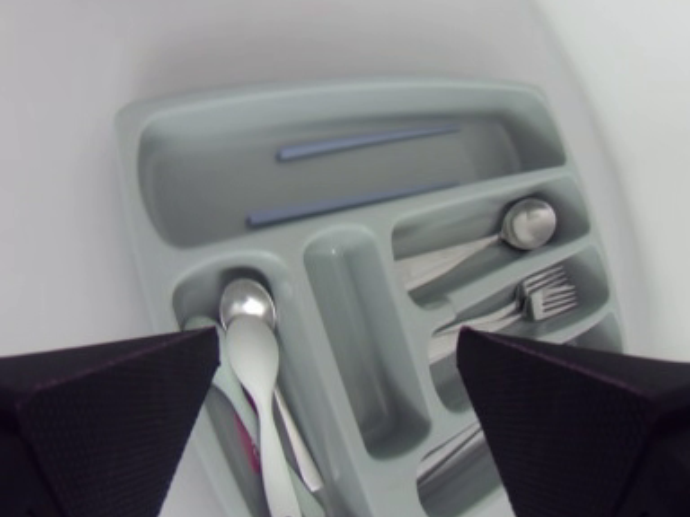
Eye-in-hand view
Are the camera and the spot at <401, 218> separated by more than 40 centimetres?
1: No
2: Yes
1
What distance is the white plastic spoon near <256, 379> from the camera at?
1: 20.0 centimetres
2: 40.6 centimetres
1
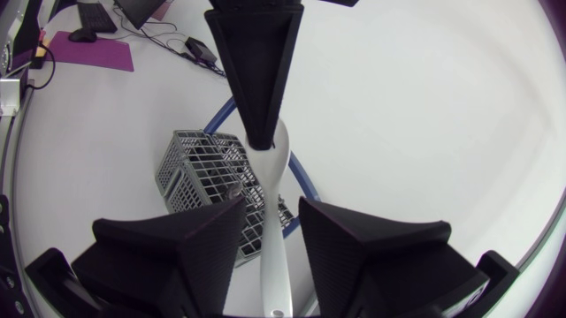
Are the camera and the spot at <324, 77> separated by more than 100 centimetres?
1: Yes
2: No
2
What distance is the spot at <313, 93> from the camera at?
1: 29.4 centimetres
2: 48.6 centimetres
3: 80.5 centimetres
3
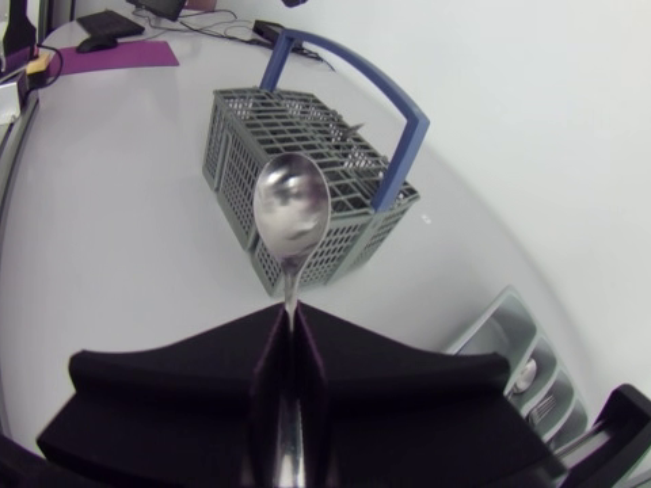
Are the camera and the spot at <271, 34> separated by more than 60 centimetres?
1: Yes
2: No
1
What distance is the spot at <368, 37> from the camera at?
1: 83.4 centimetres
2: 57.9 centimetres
1
